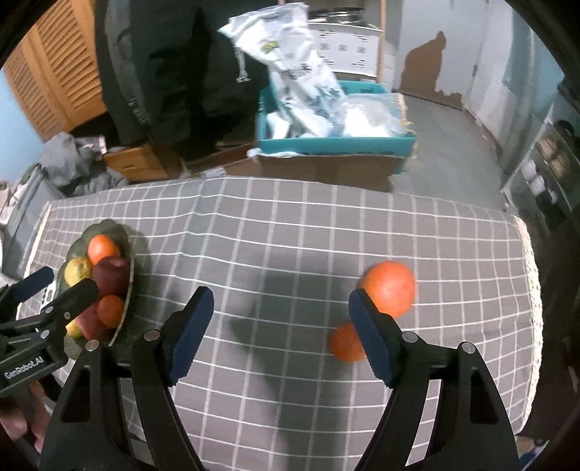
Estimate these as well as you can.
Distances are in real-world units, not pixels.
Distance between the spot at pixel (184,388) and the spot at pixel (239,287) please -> approx. 148 mm
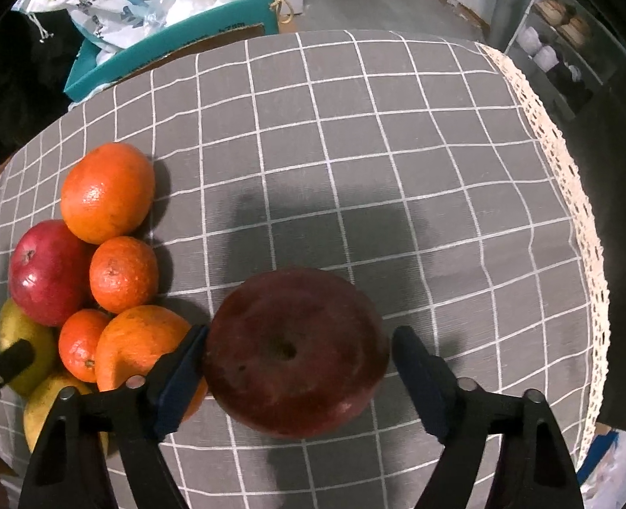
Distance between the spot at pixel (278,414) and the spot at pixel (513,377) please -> approx. 145 mm
